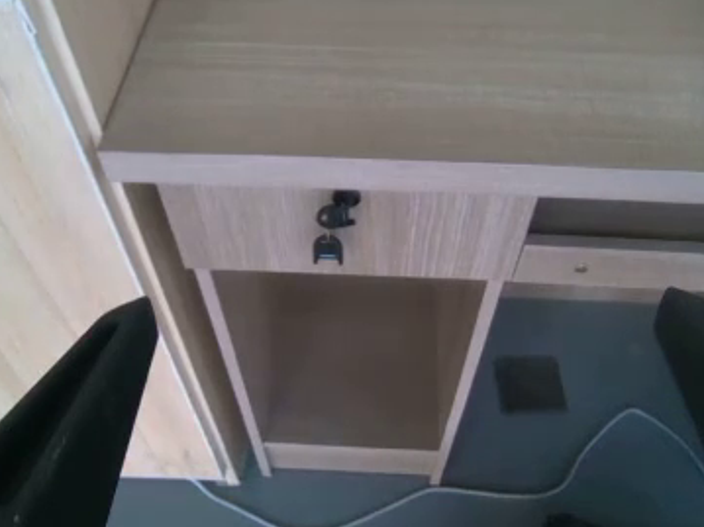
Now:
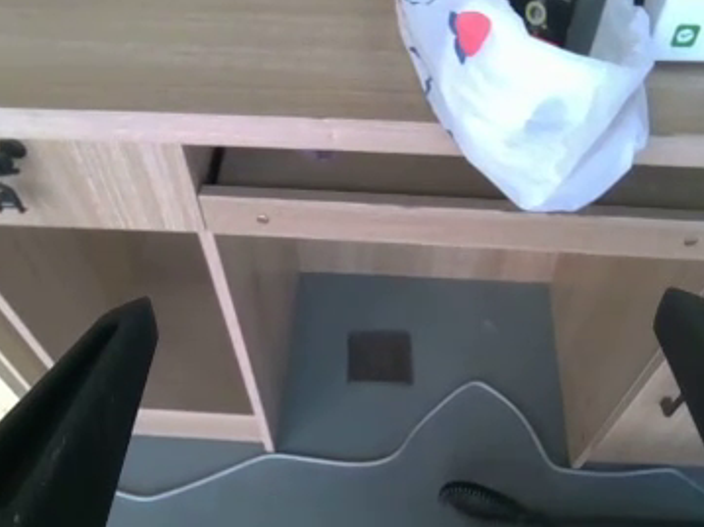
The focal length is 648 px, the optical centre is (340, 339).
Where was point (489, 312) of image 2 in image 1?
[634, 335]
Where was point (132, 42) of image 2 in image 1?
[477, 84]
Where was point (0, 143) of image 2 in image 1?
[337, 194]
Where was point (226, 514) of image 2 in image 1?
out of view
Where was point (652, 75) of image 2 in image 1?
out of view
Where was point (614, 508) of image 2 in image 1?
out of view
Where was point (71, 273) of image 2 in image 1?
[258, 308]
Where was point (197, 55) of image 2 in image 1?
[556, 101]
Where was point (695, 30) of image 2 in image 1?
out of view
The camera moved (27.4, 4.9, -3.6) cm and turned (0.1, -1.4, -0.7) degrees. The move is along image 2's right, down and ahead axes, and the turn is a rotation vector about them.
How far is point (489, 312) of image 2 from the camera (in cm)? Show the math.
In image 1: (634, 335)
Lens distortion: small
Without the rotation = (634, 335) rotated by (-0.1, 1.4, 0.7) degrees = (653, 340)
Shift in x = 653 − 489 = 164 px
Pixels from centre = 653 − 340 = 313 px
Depth = (focal length × move right − pixels from centre × move ahead) ÷ shift = (648 × 27.4 − 313 × (-3.6)) ÷ 164 = (17755.2 − (-1126.8)) ÷ 164 = 18882 ÷ 164 = 115.1 cm
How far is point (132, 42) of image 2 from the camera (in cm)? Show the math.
In image 1: (477, 84)
Lens distortion: small
Without the rotation = (477, 84) rotated by (-0.1, 1.4, 0.7) degrees = (497, 86)
Shift in x = 497 − 132 = 365 px
Pixels from centre = 497 − 340 = 157 px
Depth = (focal length × move right − pixels from centre × move ahead) ÷ shift = (648 × 27.4 − 157 × (-3.6)) ÷ 365 = (17755.2 − (-565.2)) ÷ 365 = 18320.4 ÷ 365 = 50.2 cm
